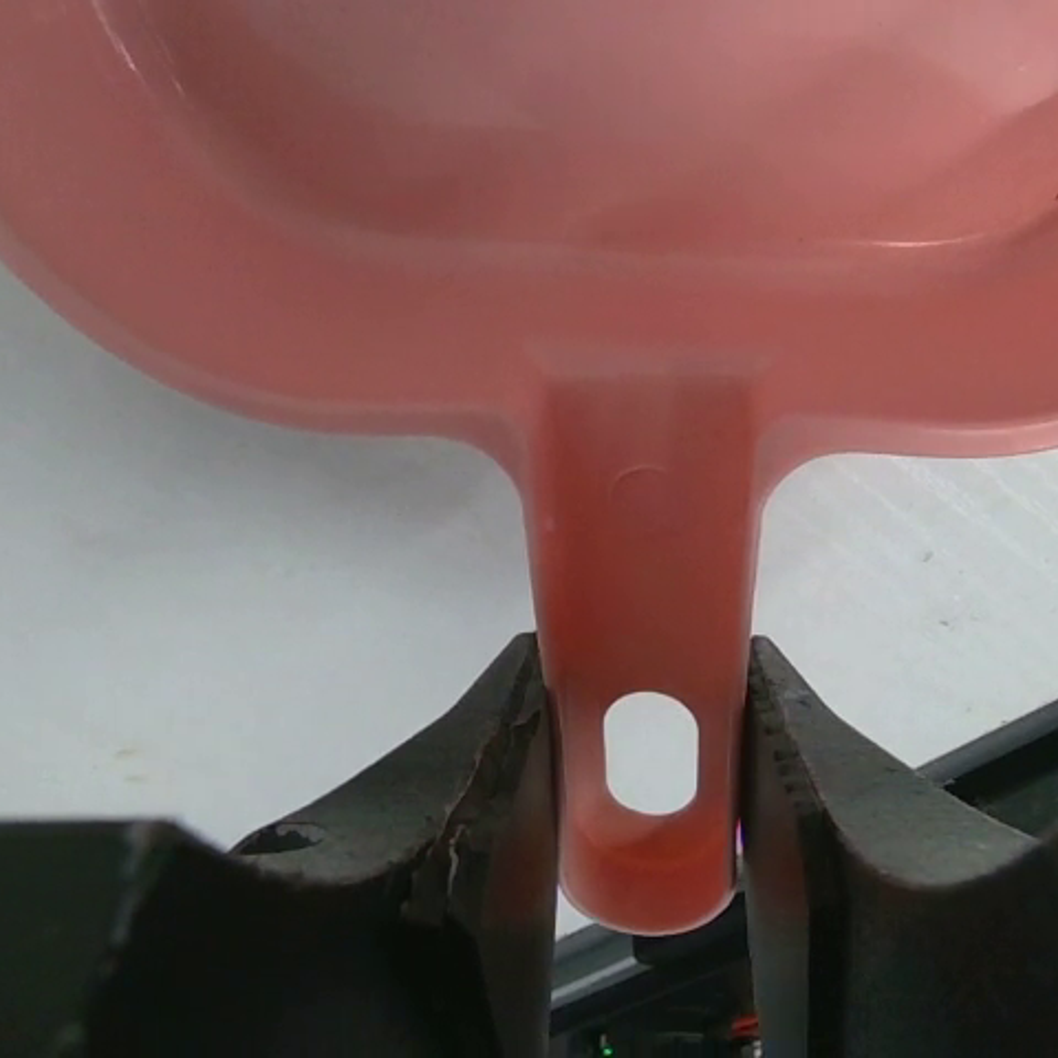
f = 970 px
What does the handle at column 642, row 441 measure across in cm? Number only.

2.5

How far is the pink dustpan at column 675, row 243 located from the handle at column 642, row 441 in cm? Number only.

3.2

